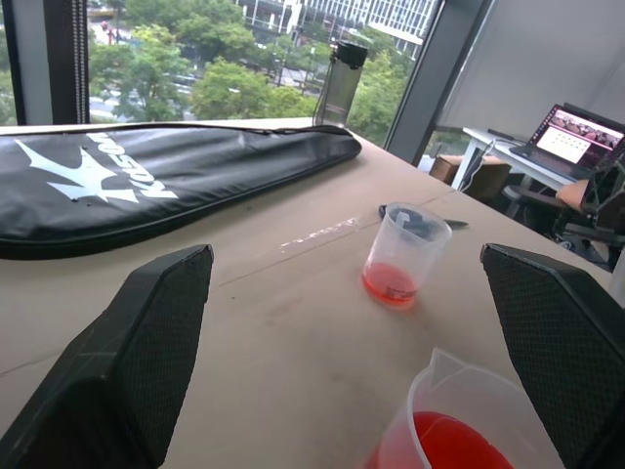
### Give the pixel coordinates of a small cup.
<402, 256>

